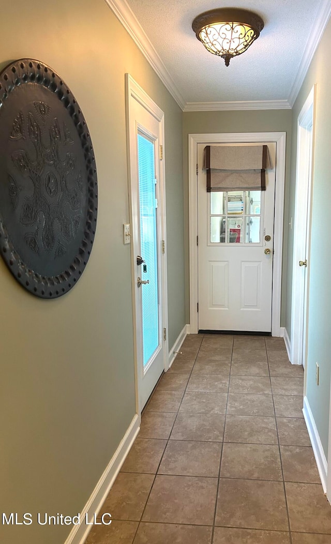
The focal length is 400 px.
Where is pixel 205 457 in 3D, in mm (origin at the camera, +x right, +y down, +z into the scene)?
(219, 1013, 2188)

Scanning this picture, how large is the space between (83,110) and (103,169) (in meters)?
0.30

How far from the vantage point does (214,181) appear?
4.07 meters

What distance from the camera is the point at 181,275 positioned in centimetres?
409

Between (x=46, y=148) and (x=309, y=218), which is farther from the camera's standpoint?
(x=309, y=218)

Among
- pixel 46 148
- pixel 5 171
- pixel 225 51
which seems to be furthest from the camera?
pixel 225 51

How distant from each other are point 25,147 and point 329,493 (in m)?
1.91

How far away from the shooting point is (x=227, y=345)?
3.98 metres

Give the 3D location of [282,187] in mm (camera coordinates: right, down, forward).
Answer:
(1164, -839, 3998)

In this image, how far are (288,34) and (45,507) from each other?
2.67m

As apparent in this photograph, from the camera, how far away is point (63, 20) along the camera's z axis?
1438 millimetres

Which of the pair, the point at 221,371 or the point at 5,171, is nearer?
the point at 5,171

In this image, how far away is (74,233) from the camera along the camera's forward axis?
1495 millimetres

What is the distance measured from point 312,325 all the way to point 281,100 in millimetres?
2390

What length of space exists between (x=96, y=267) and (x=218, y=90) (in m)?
2.47

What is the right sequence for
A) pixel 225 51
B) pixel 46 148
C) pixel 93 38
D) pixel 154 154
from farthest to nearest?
pixel 154 154 > pixel 225 51 > pixel 93 38 > pixel 46 148

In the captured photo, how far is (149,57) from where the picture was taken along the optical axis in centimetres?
260

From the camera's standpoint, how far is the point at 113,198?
6.54ft

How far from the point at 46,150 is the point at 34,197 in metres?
0.18

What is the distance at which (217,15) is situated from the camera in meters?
2.12

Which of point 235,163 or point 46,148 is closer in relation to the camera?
point 46,148

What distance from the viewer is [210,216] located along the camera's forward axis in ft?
13.7

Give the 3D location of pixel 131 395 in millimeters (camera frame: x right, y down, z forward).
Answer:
(-198, 725, 2346)
